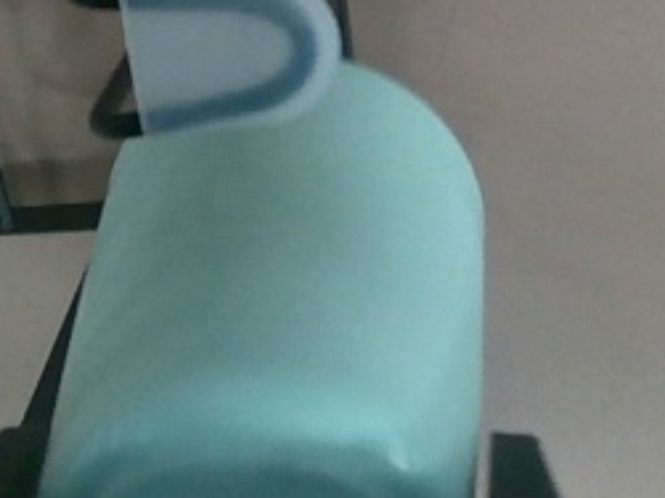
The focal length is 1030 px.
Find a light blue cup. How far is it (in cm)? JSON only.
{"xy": [263, 451], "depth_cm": 12.2}
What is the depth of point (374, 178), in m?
0.17
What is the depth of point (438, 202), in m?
0.17
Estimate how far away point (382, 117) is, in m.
0.18
